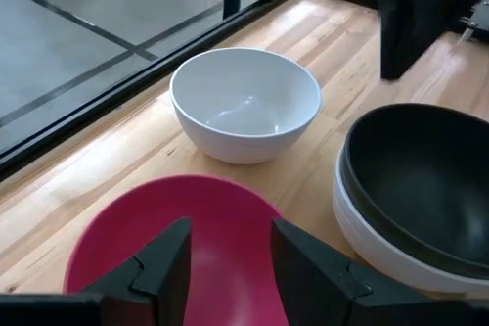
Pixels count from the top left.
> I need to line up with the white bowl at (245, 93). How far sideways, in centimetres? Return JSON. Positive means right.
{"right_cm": 3.6}
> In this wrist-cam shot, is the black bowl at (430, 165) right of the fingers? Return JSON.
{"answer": true}
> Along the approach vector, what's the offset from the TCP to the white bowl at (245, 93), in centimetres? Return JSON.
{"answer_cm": 30.4}
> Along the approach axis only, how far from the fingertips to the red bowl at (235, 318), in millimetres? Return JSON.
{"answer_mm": 93}
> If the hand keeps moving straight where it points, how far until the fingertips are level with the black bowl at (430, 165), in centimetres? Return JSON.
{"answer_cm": 17.3}
